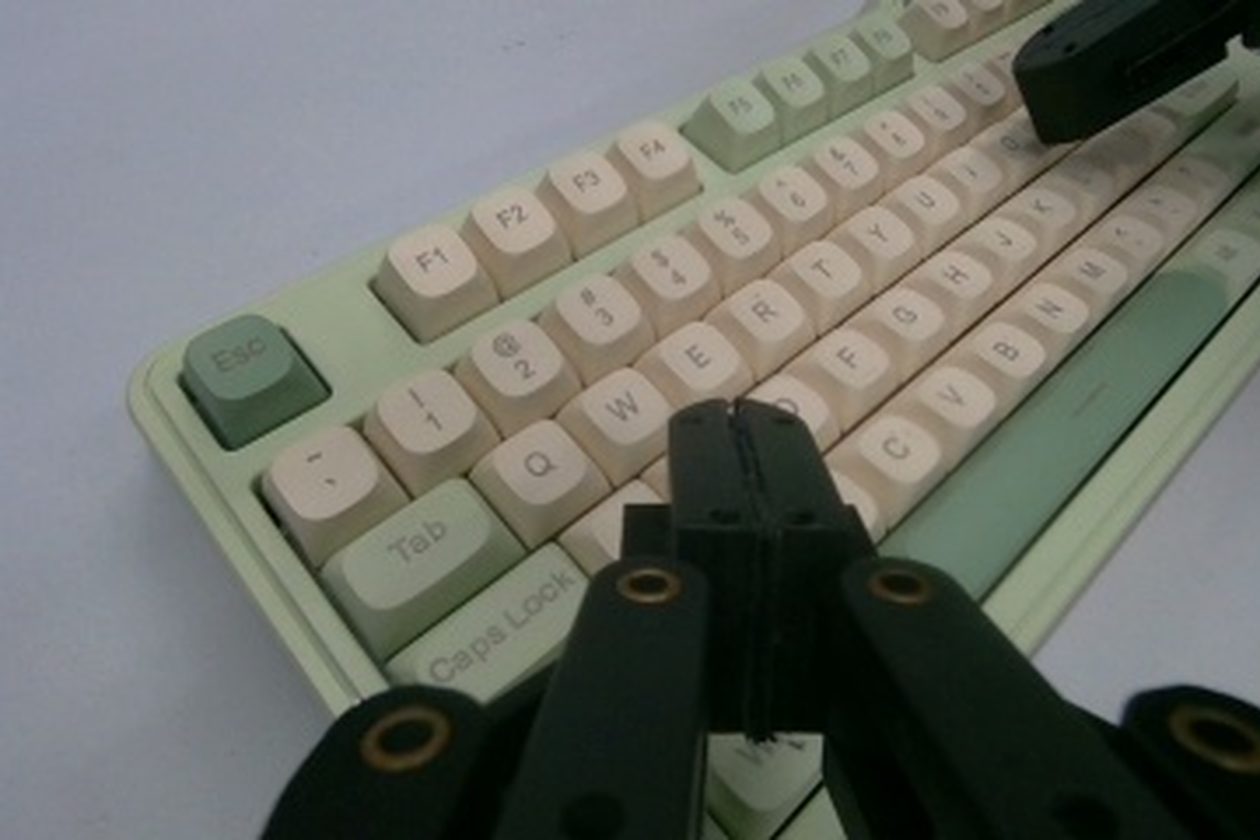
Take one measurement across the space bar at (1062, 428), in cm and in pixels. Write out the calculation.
Real span: about 1.7 cm
Edges: (1031, 397), (1098, 464)
Apparent span = sqrt((1098 - 1031)^2 + (464 - 397)^2) = 95 px
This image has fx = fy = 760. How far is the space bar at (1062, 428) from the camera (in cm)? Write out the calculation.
Depth = focal length * real span / apparent span = 760 * 1.7 / 95 = 13.6 cm
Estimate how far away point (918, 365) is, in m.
0.156
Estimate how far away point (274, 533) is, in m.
0.122
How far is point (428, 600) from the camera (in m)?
0.116
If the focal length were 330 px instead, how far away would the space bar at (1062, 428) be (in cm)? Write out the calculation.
Depth = focal length * real span / apparent span = 330 * 1.7 / 95 = 5.9 cm
